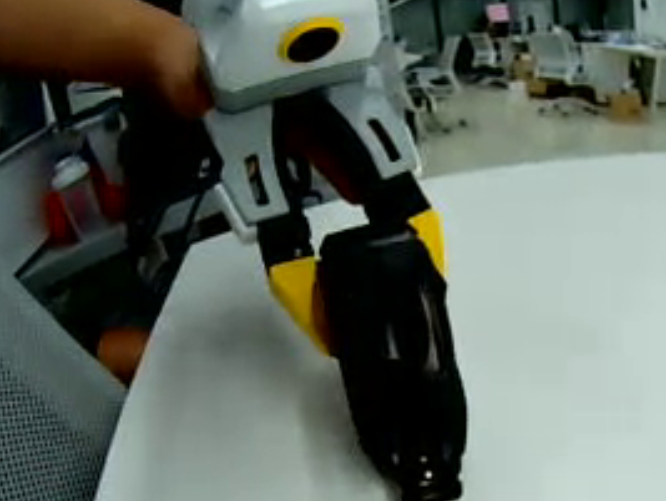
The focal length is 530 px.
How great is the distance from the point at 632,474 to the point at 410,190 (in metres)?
0.17

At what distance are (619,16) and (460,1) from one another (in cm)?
176.3

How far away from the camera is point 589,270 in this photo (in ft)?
1.03

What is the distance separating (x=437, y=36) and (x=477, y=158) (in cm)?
283.2

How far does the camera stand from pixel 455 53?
5232mm

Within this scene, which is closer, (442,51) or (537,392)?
(537,392)

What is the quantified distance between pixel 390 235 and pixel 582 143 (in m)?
3.56

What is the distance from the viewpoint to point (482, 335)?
0.899ft

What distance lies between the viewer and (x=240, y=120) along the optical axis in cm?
25.7

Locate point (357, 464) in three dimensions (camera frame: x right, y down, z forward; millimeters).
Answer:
(9, 89, 208)

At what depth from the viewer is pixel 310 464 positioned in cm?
21.5

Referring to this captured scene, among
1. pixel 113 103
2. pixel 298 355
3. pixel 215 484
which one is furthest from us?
pixel 113 103

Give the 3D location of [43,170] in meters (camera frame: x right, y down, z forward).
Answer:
(-0.708, -0.236, 1.150)

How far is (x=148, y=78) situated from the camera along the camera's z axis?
28.5 centimetres

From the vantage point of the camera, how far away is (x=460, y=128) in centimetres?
410.1

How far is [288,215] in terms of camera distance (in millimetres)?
255

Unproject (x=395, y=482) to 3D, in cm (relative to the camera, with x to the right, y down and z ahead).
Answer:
(2.3, 9.0, 19.0)

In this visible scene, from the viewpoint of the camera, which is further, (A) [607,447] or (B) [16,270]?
(B) [16,270]

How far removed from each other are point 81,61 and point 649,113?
186.20 inches

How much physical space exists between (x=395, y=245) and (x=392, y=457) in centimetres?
8.1

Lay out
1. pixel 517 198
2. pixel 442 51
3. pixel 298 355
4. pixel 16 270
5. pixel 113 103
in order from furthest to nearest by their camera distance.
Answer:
pixel 442 51
pixel 113 103
pixel 16 270
pixel 517 198
pixel 298 355

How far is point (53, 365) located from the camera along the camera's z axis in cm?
29.5

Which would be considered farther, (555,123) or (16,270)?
(555,123)
